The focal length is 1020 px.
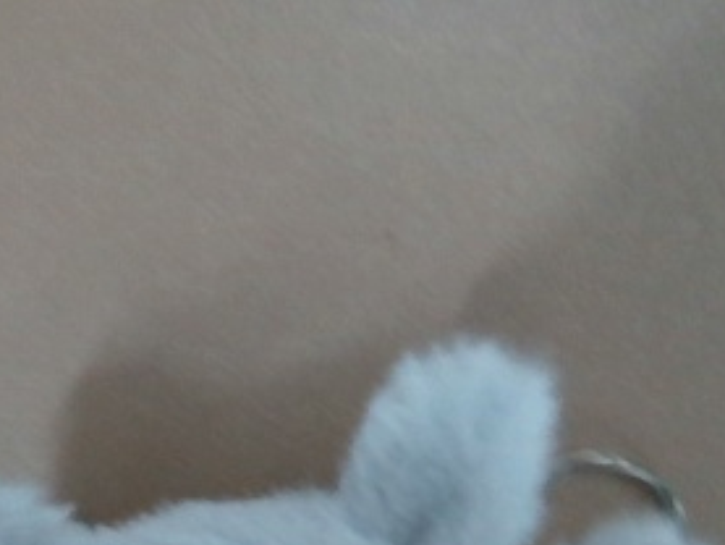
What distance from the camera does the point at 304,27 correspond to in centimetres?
14.3

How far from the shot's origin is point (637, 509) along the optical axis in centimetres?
14.1

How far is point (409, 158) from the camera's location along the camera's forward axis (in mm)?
143

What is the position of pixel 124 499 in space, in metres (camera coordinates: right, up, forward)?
(-0.035, -0.033, 0.144)

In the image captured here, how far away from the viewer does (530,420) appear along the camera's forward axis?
136 mm

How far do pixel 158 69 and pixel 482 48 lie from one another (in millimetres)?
45

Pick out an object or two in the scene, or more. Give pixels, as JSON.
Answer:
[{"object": "small metal ring", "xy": [621, 483]}]

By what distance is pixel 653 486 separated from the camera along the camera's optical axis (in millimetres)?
140

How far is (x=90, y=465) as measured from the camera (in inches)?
5.67

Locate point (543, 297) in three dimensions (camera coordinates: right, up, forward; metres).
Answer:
(0.025, -0.004, 0.143)

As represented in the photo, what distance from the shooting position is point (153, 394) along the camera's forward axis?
14.3 cm

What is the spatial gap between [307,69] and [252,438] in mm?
52

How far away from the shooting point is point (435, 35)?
14.2 centimetres

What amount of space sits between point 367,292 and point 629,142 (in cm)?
4.1

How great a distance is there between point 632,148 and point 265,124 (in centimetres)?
5.0
